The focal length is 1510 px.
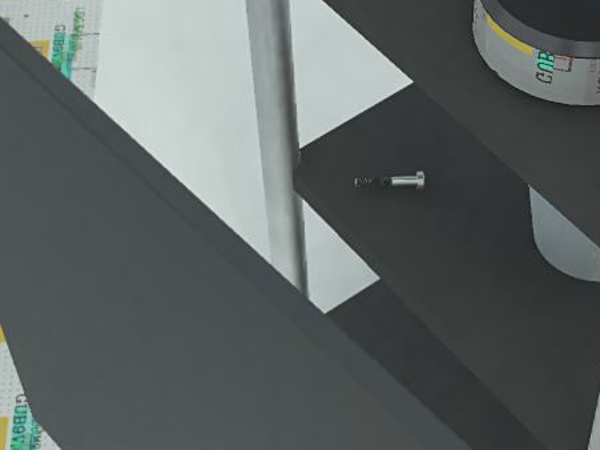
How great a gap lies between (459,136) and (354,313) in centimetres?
17.2

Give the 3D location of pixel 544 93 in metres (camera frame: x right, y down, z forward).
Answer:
(0.095, -0.051, 0.587)

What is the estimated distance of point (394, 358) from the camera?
0.908m

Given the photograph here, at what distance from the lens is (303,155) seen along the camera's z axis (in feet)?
2.616

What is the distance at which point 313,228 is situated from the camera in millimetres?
991

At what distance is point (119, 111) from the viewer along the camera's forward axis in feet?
3.492

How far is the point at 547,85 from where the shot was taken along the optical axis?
0.583 meters

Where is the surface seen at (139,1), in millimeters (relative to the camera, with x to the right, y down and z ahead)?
(-122, -168, 1133)

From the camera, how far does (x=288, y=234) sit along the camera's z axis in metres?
0.830

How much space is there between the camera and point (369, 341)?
0.916 m

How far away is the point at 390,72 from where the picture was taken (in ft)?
3.530

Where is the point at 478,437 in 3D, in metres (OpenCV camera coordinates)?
(0.103, 0.122, 0.872)

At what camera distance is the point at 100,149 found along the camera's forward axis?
1.412 ft
